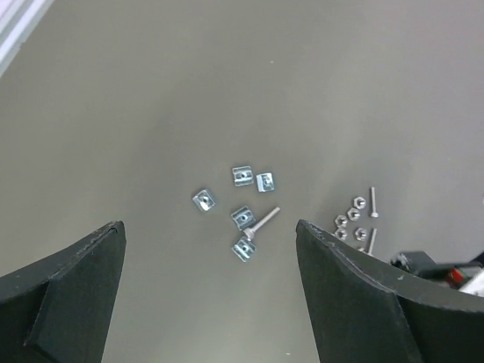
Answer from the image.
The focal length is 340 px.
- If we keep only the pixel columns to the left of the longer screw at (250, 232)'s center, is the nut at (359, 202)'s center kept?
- No
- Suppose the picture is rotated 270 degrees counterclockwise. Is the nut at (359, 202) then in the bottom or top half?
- Bottom
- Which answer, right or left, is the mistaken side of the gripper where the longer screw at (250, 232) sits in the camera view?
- Left
